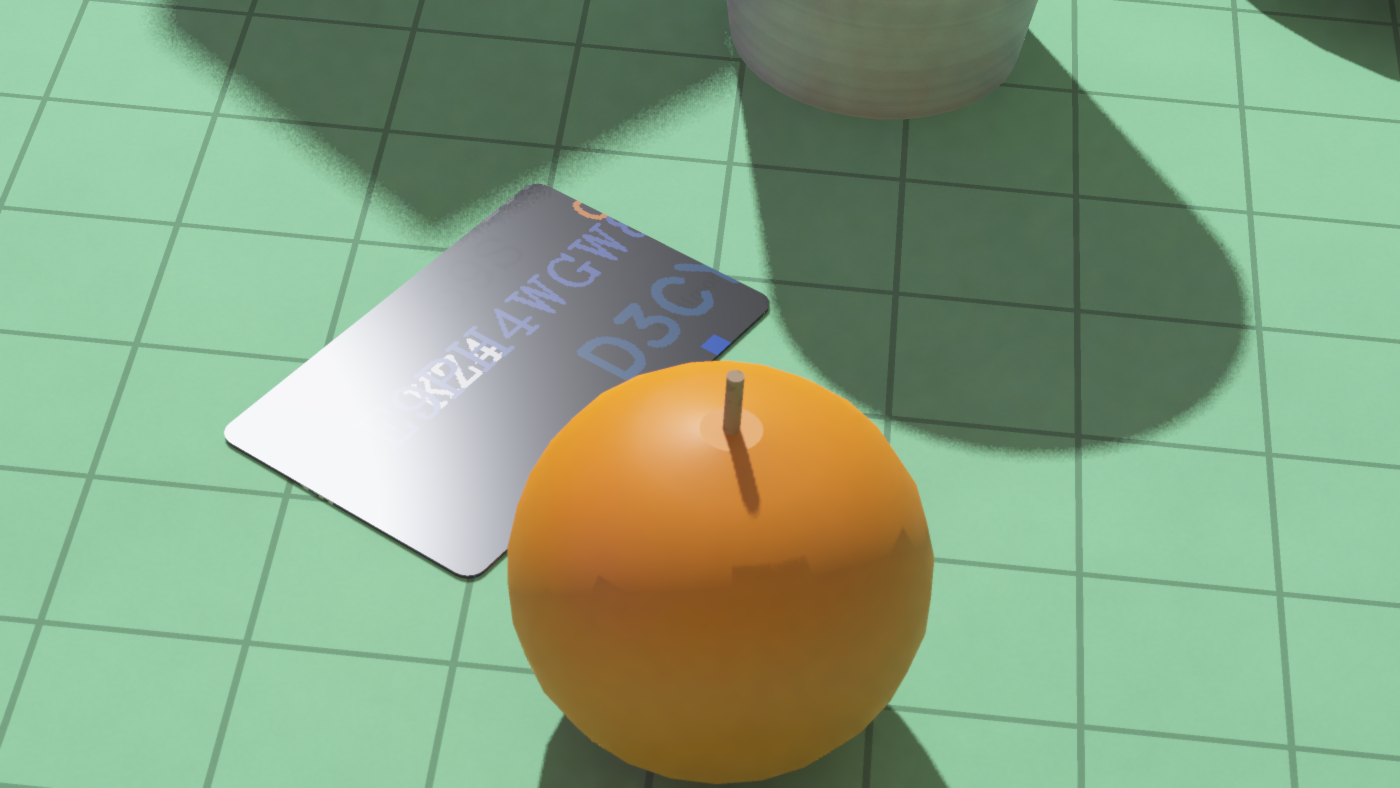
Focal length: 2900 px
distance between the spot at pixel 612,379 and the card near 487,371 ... 0.8 in
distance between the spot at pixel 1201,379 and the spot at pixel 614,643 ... 5.8 in
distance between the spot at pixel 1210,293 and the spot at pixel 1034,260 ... 1.3 in
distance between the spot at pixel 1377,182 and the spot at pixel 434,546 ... 7.9 in
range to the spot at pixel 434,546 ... 18.3 in
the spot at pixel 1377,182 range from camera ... 21.5 in
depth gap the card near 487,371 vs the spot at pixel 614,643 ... 3.8 in
